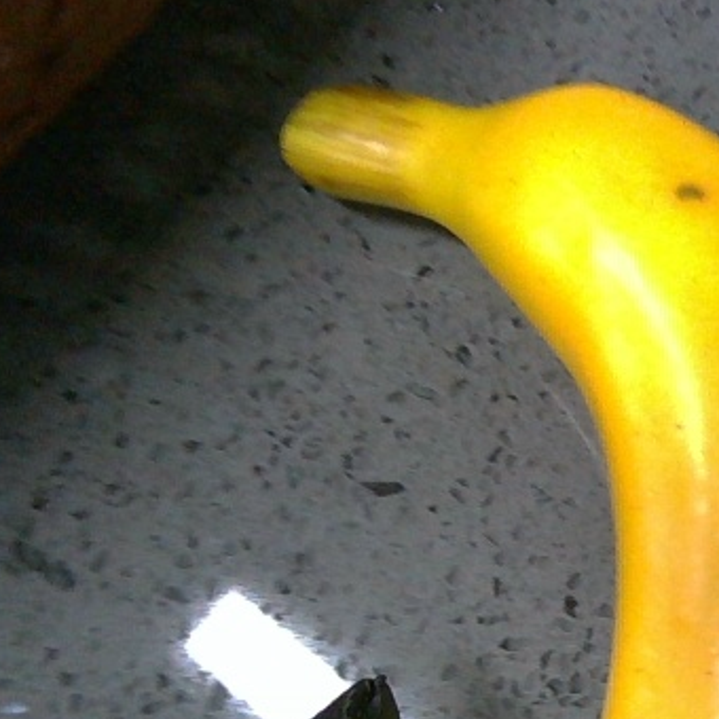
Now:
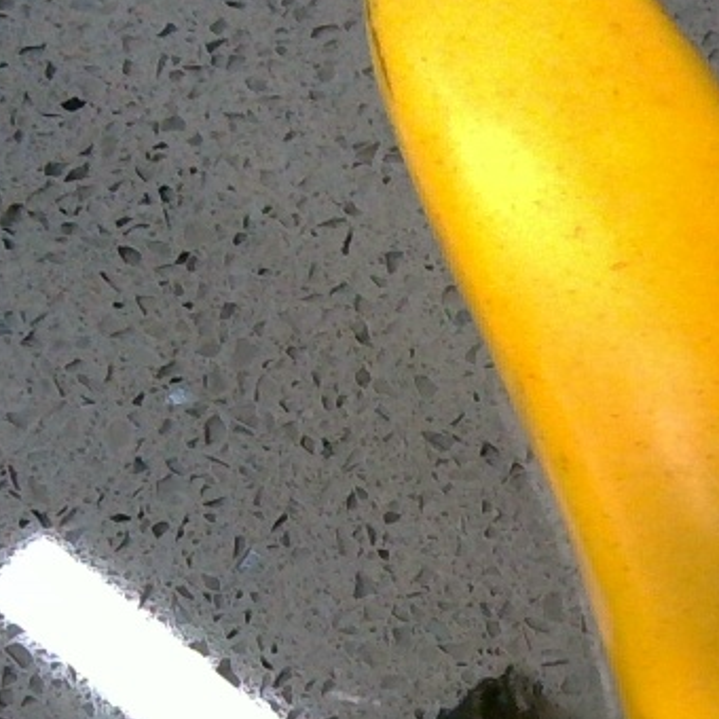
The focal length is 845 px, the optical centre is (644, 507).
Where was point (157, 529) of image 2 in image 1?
out of view
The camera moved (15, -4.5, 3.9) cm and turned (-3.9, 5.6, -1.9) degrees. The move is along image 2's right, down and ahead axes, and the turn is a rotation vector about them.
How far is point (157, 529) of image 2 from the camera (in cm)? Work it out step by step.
Same point in image 1: out of view, so can't triangulate
Depth by eye ≈ 10.6 cm
